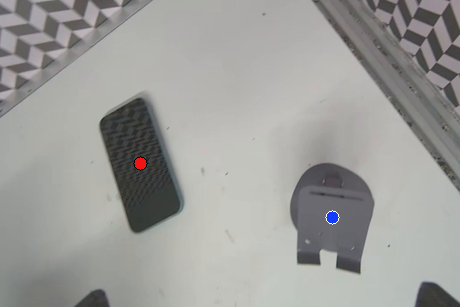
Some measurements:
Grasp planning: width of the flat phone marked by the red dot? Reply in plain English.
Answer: In reality, the flat phone marked by the red dot is 7.2 cm wide.
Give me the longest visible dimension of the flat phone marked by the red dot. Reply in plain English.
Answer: The estimated length of the flat phone marked by the red dot is 14.3 cm.
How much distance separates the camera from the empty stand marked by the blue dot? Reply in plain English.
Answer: Relative to the camera, the empty stand marked by the blue dot sits at a depth of 24.1 cm.
